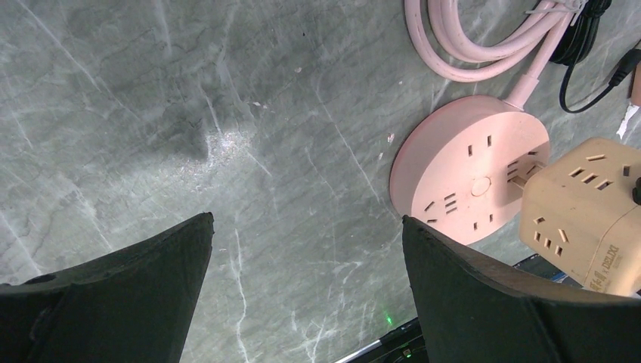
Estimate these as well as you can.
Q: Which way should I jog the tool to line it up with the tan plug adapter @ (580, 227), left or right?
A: Right
